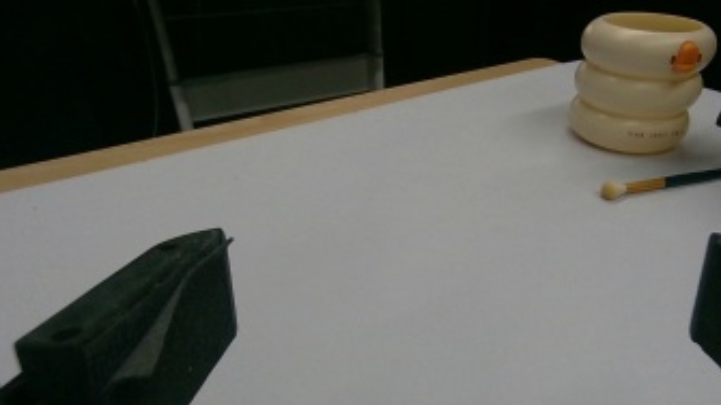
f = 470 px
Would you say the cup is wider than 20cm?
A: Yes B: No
B

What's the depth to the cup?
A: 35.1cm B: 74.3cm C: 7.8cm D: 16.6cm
A

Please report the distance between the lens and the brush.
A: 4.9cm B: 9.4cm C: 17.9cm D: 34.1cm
D

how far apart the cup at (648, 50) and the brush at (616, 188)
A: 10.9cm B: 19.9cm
A

